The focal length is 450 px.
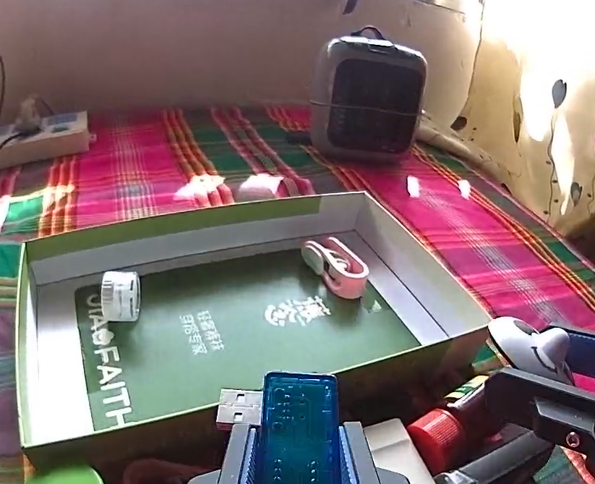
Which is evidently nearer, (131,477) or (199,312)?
(131,477)

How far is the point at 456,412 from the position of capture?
182mm

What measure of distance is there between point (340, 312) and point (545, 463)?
14.9 cm

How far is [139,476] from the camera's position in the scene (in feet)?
0.49

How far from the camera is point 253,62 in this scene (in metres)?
0.57

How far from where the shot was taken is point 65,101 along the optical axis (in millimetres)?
506

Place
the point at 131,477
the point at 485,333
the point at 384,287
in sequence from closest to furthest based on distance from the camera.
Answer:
the point at 131,477, the point at 485,333, the point at 384,287

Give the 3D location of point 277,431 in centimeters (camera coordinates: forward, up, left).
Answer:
(10.9, -4.9, 0.5)

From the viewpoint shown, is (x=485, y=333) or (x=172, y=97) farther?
(x=172, y=97)

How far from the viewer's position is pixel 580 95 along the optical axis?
0.55m

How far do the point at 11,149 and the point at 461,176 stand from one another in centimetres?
50.4

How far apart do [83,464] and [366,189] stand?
350 millimetres

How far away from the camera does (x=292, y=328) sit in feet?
0.83

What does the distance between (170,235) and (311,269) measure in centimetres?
9.6

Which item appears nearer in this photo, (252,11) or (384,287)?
(384,287)

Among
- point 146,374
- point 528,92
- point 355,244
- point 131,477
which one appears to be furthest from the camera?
point 528,92

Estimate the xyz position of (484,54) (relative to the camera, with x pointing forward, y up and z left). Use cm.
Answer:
(59.4, 29.5, -27.8)

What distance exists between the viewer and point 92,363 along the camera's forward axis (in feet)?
0.68

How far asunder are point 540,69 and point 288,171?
0.42 meters

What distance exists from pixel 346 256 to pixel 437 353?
9.9 centimetres

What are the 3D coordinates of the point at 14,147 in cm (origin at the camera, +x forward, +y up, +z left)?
(38.9, 11.1, 28.9)

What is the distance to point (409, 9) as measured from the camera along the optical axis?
1.935ft

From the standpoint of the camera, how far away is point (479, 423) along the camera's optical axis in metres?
0.18
